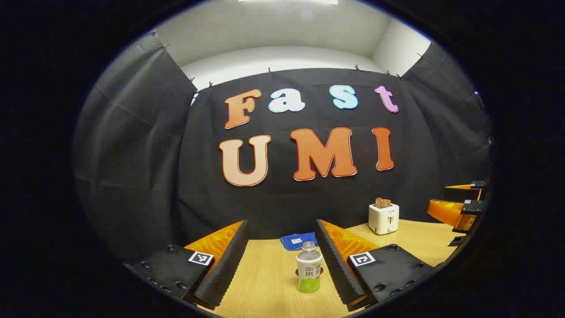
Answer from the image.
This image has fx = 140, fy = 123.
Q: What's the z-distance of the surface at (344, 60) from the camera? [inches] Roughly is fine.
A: 42
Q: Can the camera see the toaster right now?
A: Yes
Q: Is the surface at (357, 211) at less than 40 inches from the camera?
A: Yes
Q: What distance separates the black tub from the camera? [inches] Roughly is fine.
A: No black tub in view
